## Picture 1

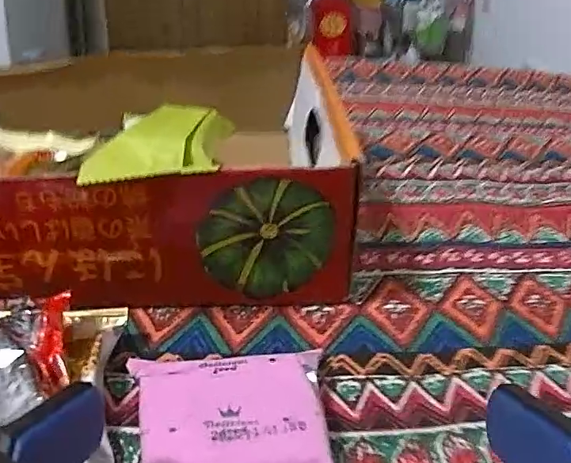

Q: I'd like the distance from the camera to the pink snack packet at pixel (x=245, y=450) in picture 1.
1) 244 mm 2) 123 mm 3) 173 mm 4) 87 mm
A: 3
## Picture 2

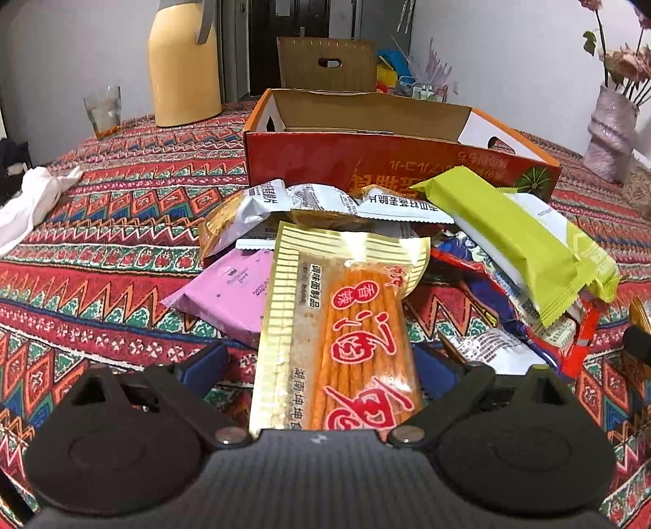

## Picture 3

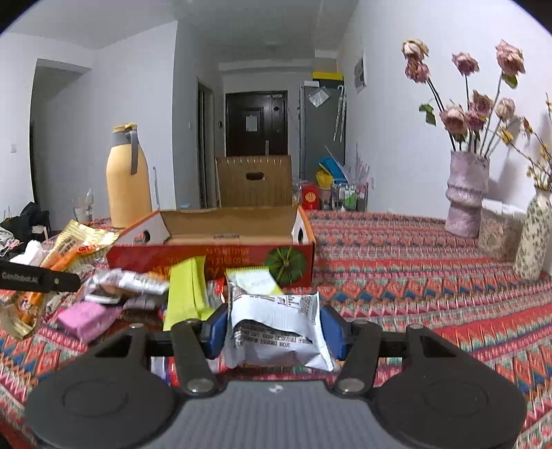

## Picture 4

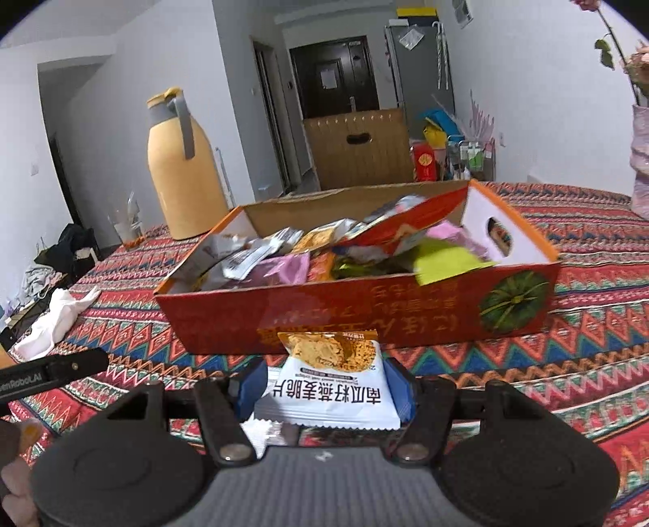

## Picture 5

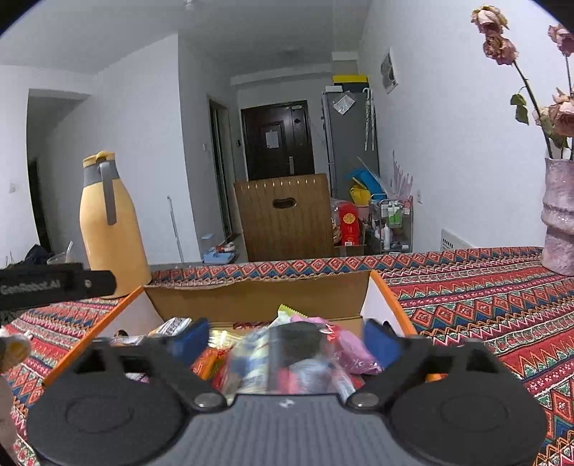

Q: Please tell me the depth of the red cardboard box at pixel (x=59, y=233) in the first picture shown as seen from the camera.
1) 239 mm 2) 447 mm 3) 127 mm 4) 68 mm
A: 1
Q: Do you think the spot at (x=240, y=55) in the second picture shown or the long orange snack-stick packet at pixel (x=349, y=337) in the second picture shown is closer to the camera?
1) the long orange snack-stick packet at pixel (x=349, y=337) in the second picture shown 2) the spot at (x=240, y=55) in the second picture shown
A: 1
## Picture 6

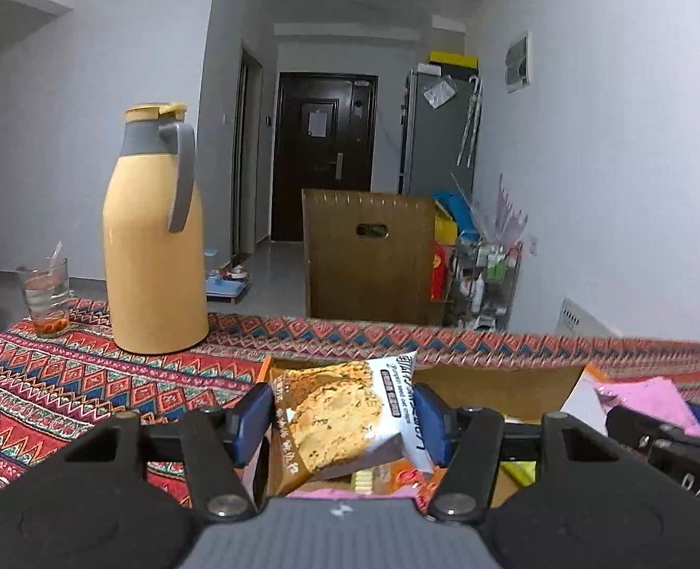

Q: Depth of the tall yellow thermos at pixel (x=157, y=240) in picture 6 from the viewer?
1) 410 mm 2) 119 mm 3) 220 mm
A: 1
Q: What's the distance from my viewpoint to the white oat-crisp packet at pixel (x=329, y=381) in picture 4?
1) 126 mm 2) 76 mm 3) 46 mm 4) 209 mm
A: 1
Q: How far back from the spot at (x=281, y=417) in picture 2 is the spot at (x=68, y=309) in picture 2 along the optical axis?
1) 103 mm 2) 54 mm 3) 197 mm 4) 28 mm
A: 2
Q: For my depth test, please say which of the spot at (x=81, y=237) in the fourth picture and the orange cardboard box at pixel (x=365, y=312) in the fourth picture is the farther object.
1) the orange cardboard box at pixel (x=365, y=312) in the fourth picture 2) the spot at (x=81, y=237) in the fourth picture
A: 2
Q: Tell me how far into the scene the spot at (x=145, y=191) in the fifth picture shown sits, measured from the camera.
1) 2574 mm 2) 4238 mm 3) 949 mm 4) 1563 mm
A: 1
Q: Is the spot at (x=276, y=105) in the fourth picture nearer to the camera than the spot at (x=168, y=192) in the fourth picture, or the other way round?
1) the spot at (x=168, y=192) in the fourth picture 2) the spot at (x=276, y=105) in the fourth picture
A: 1
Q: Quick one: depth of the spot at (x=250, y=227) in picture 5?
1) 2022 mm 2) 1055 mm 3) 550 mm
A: 2
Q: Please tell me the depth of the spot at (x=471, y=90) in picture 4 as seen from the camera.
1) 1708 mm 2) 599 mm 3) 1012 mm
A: 1
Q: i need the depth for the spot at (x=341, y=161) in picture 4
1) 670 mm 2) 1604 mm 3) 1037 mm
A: 3
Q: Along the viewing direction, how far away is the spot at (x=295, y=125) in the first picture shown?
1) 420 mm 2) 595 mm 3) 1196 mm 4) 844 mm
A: 1
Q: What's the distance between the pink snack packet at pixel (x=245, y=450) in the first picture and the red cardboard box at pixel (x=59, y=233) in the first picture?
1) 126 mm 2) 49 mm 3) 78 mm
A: 1
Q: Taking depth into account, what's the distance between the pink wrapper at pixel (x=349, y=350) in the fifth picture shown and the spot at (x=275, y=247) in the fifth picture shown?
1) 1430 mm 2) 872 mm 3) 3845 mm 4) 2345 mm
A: 2
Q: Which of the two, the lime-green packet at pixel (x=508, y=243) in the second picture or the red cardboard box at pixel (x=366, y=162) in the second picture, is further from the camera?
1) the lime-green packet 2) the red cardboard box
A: 2
